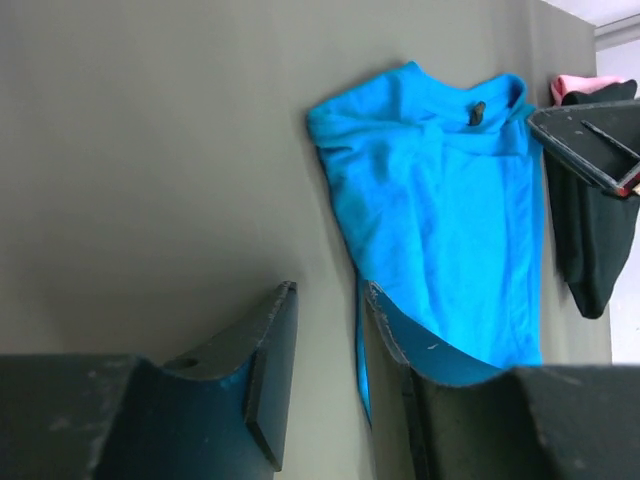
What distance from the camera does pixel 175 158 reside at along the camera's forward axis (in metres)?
0.117

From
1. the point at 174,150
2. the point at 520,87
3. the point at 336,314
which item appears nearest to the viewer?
the point at 174,150

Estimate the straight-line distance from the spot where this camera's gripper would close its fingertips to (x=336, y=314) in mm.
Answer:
23

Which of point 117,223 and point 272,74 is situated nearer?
point 117,223

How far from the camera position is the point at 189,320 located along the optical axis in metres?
0.121

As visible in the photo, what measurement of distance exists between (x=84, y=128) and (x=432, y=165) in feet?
0.528

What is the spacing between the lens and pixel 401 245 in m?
0.182

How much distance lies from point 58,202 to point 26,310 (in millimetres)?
27

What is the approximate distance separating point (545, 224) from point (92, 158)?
0.395m

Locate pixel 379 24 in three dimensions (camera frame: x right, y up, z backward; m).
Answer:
(0.026, 0.105, -0.189)

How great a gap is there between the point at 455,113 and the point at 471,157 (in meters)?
0.032

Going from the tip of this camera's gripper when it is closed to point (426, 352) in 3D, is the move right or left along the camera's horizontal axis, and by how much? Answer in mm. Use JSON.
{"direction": "right", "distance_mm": 21}

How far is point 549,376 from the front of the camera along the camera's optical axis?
0.033 metres

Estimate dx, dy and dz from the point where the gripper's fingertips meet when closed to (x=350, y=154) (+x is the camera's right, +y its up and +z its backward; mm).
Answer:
(10, 55, -14)

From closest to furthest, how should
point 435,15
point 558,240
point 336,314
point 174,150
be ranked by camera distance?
1. point 174,150
2. point 336,314
3. point 435,15
4. point 558,240

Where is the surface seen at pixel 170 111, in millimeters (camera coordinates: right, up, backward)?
(-46, 39, -116)

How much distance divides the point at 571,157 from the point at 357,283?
0.721ft

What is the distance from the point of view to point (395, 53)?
198 mm

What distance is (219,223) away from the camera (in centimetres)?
12.8

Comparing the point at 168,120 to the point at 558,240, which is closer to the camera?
the point at 168,120

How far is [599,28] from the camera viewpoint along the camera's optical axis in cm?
54.7

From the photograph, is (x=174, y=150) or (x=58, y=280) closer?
(x=58, y=280)

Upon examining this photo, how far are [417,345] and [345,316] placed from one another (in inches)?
3.41

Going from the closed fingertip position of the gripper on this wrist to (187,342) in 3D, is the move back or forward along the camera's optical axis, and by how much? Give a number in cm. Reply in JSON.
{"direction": "back", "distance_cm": 2.9}

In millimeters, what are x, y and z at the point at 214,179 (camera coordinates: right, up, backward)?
(-36, 20, -127)

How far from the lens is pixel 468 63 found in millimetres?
258

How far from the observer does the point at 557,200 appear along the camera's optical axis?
0.393 meters
